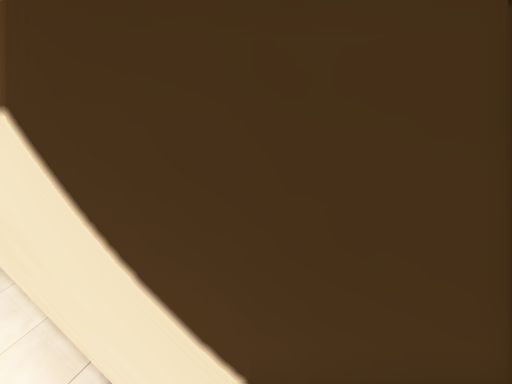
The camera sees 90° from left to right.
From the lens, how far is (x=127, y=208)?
169 mm

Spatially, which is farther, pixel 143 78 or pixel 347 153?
pixel 143 78

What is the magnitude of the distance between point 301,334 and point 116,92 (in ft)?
0.471

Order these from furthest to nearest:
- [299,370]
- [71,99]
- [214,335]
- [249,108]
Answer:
[214,335]
[299,370]
[71,99]
[249,108]

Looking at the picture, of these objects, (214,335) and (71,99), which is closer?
(71,99)

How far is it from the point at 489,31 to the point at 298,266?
8.6 centimetres

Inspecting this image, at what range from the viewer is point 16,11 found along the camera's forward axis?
11.9cm

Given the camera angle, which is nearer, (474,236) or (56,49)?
(474,236)

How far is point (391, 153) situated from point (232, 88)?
48 mm

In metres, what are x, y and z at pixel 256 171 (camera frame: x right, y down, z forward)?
(0.000, -0.007, 0.089)

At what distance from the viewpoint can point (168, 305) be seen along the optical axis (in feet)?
0.773

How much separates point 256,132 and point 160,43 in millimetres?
43

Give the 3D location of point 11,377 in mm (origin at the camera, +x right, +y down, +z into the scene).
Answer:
(-1645, 1248, 1728)

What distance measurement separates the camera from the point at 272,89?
0.070m

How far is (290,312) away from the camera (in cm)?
12.6

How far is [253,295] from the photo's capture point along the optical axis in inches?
5.41

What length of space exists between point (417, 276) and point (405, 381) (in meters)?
0.061

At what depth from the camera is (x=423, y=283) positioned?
0.076 meters

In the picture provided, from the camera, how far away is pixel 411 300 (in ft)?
0.269

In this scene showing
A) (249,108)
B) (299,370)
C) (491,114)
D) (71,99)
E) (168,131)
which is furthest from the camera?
(299,370)

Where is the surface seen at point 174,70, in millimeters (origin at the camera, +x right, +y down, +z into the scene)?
(-27, -41, 86)

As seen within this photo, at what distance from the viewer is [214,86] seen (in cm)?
8.0

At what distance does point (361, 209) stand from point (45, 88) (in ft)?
0.575
